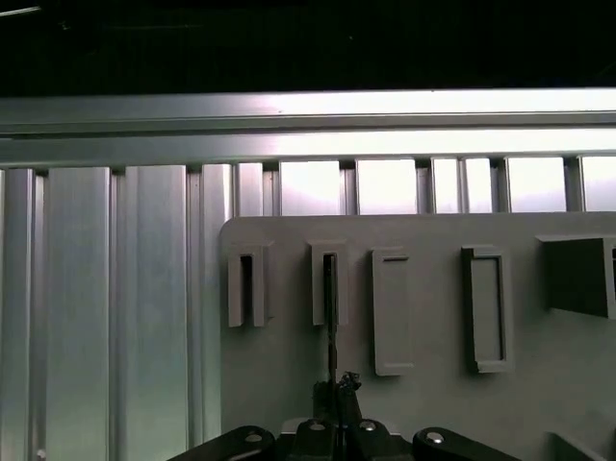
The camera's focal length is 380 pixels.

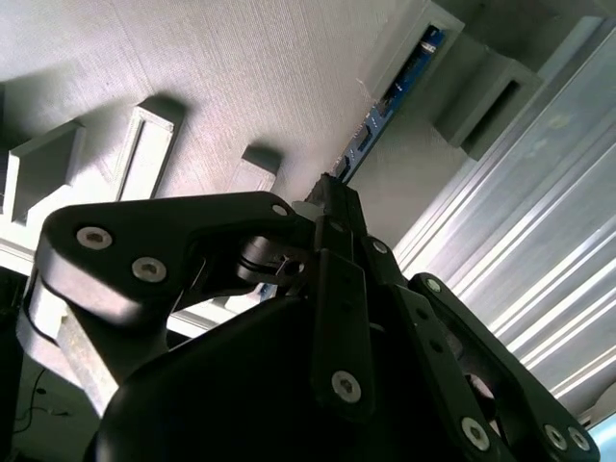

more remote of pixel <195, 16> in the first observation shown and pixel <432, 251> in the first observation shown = pixel <195, 16> in the first observation shown
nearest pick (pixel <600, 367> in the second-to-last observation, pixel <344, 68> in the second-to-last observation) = pixel <600, 367> in the second-to-last observation
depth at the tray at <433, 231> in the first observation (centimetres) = 18.9
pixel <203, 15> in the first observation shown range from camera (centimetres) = 86.5
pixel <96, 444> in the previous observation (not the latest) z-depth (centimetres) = 18.8
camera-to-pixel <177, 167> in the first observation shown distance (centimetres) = 19.5
